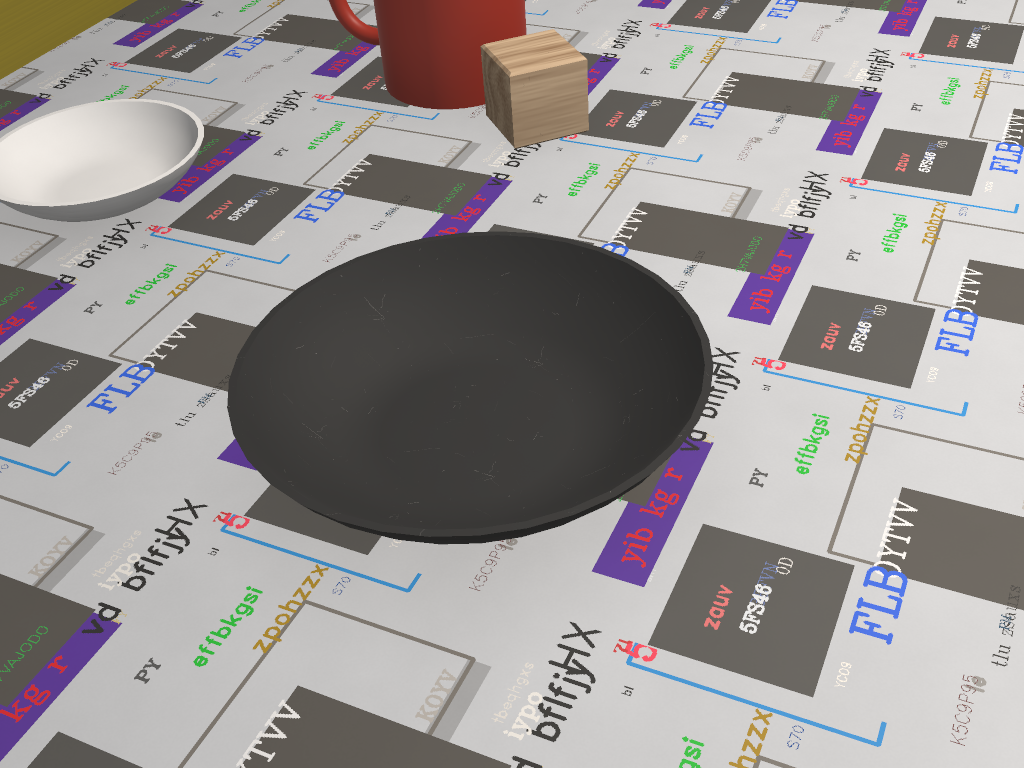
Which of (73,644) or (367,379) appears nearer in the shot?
(73,644)

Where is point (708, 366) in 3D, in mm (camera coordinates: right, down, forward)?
(69, -6, 414)

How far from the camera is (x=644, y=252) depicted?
539mm

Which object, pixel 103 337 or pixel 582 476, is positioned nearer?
pixel 582 476

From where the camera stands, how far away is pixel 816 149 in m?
0.60

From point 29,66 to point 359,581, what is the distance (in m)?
0.51

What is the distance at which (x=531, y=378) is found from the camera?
0.47 metres

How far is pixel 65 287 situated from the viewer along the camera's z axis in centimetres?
54.7

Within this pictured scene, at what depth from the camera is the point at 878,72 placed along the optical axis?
0.67 meters

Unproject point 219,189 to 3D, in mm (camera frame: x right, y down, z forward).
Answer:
(-151, -101, 610)

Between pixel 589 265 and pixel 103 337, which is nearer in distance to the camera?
pixel 589 265

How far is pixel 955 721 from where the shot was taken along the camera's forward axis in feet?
1.11

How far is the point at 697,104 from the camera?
2.134ft

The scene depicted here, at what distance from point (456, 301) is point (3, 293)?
8.67 inches

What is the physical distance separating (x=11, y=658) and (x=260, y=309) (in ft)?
0.64

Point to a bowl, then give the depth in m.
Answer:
(470, 386), 0.466 m

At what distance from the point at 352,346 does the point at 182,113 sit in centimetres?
22.8

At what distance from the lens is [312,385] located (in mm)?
455
